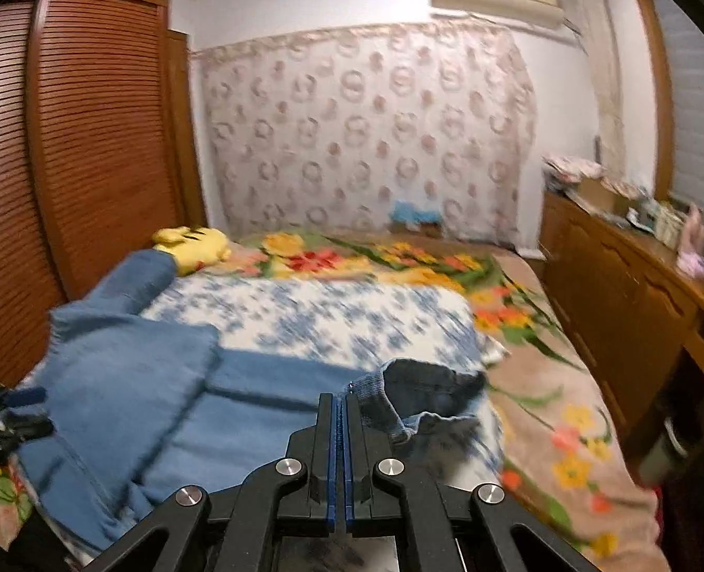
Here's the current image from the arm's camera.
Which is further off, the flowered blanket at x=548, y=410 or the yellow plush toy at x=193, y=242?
The yellow plush toy
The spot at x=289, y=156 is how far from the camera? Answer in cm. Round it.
Approximately 204 centimetres
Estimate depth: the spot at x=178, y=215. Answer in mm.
Approximately 1292 millimetres
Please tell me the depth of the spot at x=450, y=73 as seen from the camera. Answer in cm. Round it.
Approximately 166 centimetres
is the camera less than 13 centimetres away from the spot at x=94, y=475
No
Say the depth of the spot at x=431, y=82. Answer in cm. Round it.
Approximately 171 centimetres
